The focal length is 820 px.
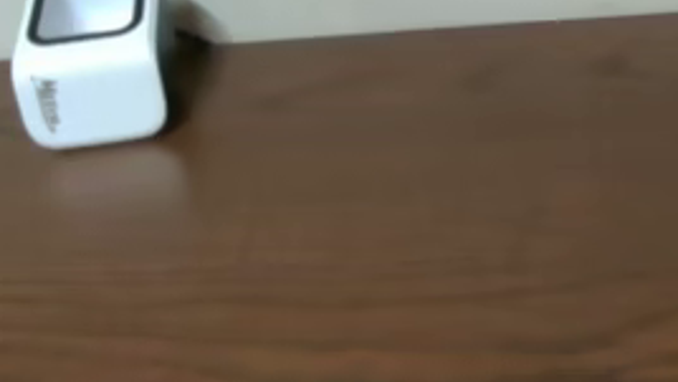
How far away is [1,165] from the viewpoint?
511 mm

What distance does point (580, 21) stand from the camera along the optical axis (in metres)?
0.58

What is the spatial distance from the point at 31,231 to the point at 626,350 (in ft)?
1.00

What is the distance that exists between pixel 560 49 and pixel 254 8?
0.23 metres

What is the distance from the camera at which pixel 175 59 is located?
2.008 ft

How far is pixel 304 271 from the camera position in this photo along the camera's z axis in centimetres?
38.3

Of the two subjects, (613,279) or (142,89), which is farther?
(142,89)

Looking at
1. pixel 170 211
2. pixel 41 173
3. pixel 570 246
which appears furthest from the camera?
pixel 41 173

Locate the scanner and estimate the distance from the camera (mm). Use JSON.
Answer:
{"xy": [92, 51], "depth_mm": 481}

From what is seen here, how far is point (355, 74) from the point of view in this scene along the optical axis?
552mm

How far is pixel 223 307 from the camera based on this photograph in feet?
1.21

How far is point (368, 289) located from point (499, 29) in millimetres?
288

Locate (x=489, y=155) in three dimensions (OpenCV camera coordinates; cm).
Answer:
(8.3, -1.9, 44.3)

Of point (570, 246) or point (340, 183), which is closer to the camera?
point (570, 246)

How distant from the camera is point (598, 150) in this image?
1.419 ft

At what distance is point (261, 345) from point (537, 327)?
0.11 m

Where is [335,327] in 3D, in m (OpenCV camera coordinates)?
(-0.001, 0.057, 0.349)

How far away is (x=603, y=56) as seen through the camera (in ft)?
1.72
